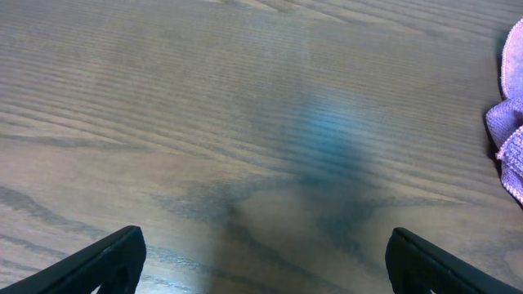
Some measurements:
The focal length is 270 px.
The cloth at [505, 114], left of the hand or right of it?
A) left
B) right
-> B
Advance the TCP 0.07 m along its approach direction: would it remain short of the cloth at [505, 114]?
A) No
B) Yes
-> B
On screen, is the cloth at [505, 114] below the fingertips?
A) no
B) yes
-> A
